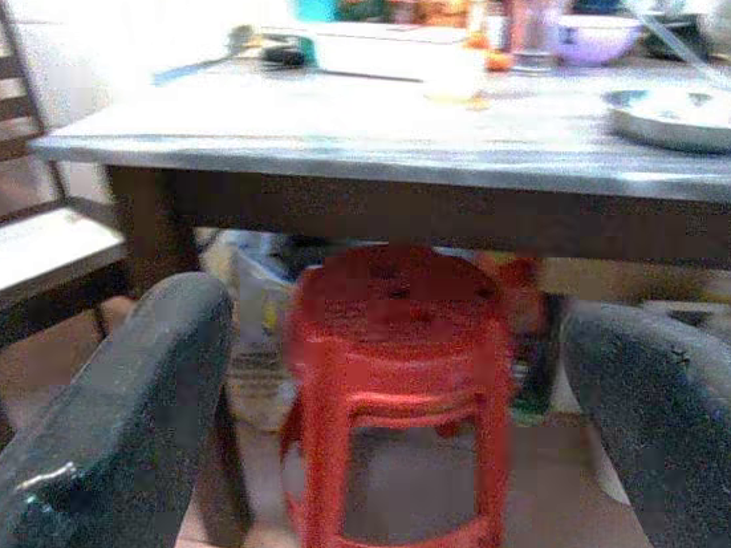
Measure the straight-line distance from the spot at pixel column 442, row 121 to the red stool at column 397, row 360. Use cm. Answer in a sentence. The Euclidean distance from the spot at pixel column 442, row 121 to the red stool at column 397, row 360 measures 27.9 cm.
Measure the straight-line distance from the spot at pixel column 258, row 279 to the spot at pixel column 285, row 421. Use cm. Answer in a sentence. The Euclidean distance from the spot at pixel column 258, row 279 to the spot at pixel column 285, row 421 measures 29.7 cm.
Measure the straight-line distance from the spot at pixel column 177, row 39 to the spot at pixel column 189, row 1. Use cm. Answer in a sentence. The Euclidean distance from the spot at pixel column 177, row 39 to the spot at pixel column 189, row 1 measures 7.3 cm.
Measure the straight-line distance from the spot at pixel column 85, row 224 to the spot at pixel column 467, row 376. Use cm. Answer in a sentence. The Euclidean distance from the spot at pixel column 85, row 224 to the spot at pixel column 467, row 376 measures 78.5 cm.
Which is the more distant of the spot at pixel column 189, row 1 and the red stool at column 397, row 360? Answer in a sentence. Between the spot at pixel column 189, row 1 and the red stool at column 397, row 360, the object deeper in the scene is the spot at pixel column 189, row 1.
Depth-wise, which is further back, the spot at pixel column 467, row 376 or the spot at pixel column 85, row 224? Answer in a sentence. Given the spot at pixel column 467, row 376 and the spot at pixel column 85, row 224, the farther one from the lens is the spot at pixel column 85, row 224.
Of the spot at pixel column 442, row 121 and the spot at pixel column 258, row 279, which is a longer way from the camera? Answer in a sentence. Between the spot at pixel column 258, row 279 and the spot at pixel column 442, row 121, the one that lies farther from the camera is the spot at pixel column 258, row 279.
